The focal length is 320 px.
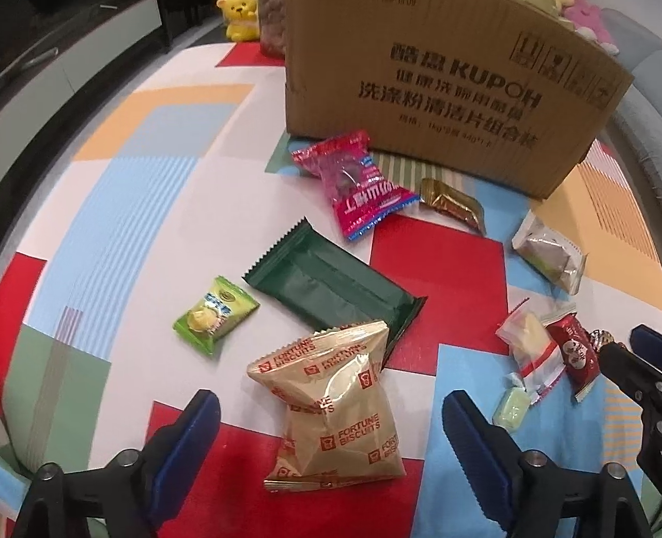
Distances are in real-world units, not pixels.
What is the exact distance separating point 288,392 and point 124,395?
0.107m

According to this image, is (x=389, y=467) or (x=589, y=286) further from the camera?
(x=589, y=286)

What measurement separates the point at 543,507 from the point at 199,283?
195mm

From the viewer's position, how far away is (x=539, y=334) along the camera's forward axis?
16.6 centimetres

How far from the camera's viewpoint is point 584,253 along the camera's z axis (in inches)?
8.66

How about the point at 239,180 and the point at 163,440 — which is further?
the point at 239,180

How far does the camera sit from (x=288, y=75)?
0.623 ft

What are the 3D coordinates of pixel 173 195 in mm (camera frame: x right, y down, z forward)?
(-118, -59, 217)

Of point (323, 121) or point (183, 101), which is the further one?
point (183, 101)

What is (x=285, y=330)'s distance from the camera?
0.564 ft

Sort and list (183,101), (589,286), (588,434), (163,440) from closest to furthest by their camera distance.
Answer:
1. (163,440)
2. (588,434)
3. (589,286)
4. (183,101)

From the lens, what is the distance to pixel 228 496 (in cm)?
12.5

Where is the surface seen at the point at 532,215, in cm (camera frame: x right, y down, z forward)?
(15.9, -4.7, 21.4)

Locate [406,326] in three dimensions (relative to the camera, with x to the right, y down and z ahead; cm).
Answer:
(4.1, 3.0, 16.6)

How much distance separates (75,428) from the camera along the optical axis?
0.130 metres

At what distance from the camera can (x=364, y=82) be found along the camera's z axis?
186 mm

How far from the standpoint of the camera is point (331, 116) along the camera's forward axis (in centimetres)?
21.7

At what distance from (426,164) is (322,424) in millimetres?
213

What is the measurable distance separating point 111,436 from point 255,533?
0.099 metres

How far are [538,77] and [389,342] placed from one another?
192 millimetres

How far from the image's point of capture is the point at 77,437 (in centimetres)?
12.8

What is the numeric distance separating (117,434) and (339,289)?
0.157 m

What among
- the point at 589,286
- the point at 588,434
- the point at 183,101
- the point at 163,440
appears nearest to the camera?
the point at 163,440
